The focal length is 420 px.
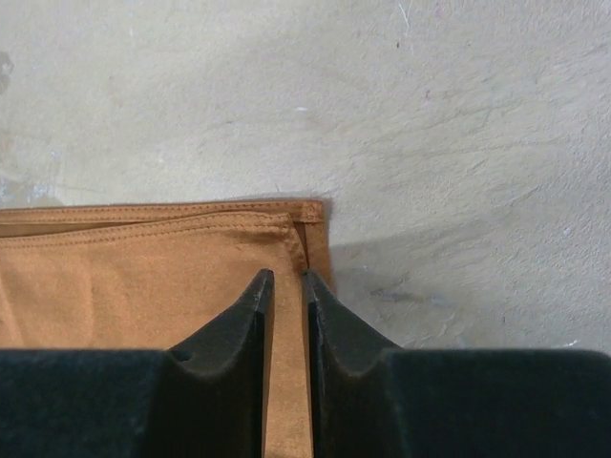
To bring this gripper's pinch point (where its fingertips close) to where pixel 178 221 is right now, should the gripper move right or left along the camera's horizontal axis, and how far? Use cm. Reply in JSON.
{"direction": "left", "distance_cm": 4.9}

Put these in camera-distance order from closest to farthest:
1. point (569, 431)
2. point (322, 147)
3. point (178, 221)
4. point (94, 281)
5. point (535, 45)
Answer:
1. point (569, 431)
2. point (535, 45)
3. point (322, 147)
4. point (178, 221)
5. point (94, 281)

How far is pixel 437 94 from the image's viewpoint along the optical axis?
0.456 feet

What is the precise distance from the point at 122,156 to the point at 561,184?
0.174 m

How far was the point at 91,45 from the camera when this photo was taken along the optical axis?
188 mm

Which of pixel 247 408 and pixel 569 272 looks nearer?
pixel 247 408

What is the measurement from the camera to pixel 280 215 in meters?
0.161

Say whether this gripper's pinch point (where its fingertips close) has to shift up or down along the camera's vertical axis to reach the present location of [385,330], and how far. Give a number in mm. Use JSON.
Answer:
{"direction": "down", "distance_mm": 20}

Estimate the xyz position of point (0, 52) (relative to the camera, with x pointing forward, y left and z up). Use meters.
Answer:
(0.210, 0.159, 0.092)

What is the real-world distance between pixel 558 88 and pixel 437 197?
47mm

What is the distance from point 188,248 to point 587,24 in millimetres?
160

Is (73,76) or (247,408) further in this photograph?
(73,76)

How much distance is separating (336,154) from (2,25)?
19.3cm

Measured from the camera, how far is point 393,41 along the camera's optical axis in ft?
0.466

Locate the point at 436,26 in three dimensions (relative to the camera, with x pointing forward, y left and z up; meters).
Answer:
(0.137, -0.043, 0.066)

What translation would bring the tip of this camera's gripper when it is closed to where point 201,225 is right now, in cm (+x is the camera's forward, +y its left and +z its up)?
(2.6, 3.7, 1.9)

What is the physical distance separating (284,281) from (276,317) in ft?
0.051

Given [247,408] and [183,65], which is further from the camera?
[183,65]

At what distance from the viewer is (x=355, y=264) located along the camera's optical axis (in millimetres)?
154

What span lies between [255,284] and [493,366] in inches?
3.82

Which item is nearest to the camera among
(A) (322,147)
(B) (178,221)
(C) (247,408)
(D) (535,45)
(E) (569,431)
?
(E) (569,431)

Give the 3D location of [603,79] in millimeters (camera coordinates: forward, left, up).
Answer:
(123, -87, 43)

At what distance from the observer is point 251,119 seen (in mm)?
163

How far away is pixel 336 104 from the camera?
0.151m

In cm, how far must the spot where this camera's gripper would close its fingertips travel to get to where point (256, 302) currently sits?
4.2

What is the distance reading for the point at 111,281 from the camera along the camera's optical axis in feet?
0.645

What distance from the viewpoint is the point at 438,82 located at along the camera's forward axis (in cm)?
13.8
